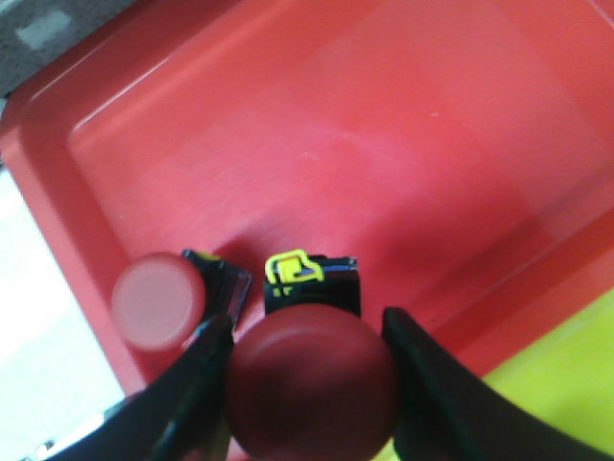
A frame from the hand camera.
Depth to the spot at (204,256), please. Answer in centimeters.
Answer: 22.5 cm.
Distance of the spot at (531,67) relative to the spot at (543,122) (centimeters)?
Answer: 3.0 cm.
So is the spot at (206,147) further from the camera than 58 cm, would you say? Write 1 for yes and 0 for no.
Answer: 0
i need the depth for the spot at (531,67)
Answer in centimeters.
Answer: 24.8 cm.
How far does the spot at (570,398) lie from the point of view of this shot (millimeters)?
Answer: 227 mm.
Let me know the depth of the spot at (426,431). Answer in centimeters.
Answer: 7.9 cm.
